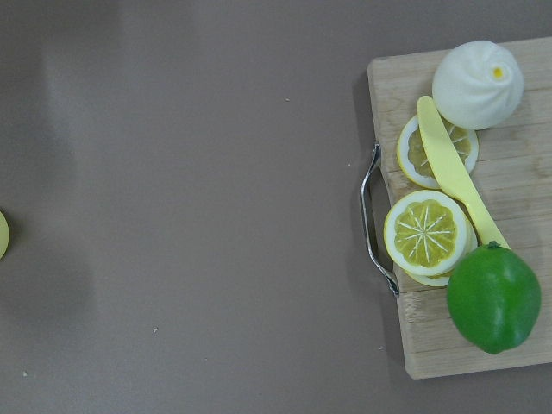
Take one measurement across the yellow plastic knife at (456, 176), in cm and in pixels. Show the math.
Physical size ≈ 2.1 cm
Edges: (440, 185), (467, 171)
Apparent size = √((467 − 440)² + (185 − 171)²) = 30 px
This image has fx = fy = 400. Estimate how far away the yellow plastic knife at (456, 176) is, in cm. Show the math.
Depth = focal length × physical size ÷ apparent size = 400 × 2.1 ÷ 30 = 28.0 cm
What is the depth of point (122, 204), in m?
0.310
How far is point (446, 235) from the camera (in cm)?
27.5
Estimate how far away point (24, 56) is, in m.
0.314
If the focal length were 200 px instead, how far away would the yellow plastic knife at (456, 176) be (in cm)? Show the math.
Depth = focal length × physical size ÷ apparent size = 200 × 2.1 ÷ 30 = 14.0 cm
